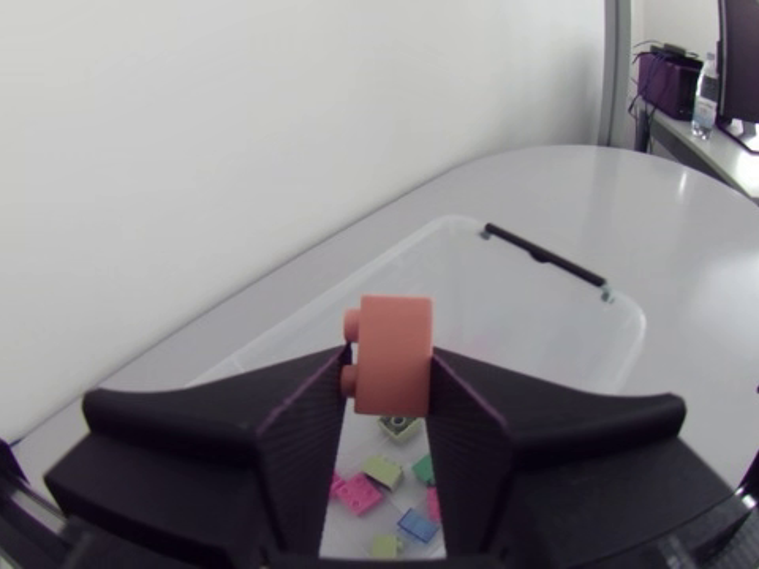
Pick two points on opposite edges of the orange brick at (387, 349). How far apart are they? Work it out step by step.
Real size: about 3.4 cm
Opposite edges: (384, 416), (391, 296)
Size in pixels = sqrt((391 - 384)^2 + (416 - 296)^2) = 120 px
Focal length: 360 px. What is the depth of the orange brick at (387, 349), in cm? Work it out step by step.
Depth = focal length * real size / size in pixels = 360 * 3.4 / 120 = 10.2 cm
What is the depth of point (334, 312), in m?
0.255
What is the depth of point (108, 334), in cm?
42.1
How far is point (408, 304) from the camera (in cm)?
10.0
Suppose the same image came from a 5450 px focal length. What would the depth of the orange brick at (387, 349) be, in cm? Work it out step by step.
Depth = focal length * real size / size in pixels = 5450 * 3.4 / 120 = 154.4 cm
